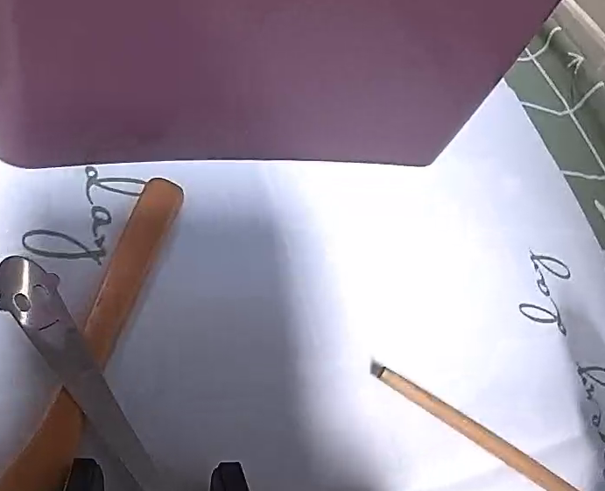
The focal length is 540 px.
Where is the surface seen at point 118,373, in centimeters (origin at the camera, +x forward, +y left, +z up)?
(13.2, 4.8, -3.3)

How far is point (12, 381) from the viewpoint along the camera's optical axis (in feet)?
0.393

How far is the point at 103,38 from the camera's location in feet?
0.417

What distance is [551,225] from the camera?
240 mm

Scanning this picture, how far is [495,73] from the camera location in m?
0.181

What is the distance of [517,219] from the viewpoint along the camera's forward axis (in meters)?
0.231

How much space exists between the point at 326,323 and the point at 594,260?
161 millimetres

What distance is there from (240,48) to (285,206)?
0.059 m

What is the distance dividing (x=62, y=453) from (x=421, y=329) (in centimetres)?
11.8

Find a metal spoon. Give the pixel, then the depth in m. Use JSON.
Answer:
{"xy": [64, 347], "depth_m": 0.130}

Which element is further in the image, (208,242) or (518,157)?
(518,157)

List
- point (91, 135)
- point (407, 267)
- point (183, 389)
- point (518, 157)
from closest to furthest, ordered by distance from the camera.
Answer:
point (183, 389), point (91, 135), point (407, 267), point (518, 157)

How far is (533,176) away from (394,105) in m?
0.113

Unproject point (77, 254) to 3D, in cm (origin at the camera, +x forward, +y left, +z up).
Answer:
(14.7, 6.5, -0.2)

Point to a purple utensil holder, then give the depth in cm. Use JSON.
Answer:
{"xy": [238, 31], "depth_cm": 13.9}

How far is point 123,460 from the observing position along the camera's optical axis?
119mm

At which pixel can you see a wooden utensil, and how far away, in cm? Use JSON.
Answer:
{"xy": [123, 277], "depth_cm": 14.6}

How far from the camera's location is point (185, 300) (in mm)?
151

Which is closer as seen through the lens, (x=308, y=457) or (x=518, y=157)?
(x=308, y=457)

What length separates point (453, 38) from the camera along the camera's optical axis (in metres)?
0.161
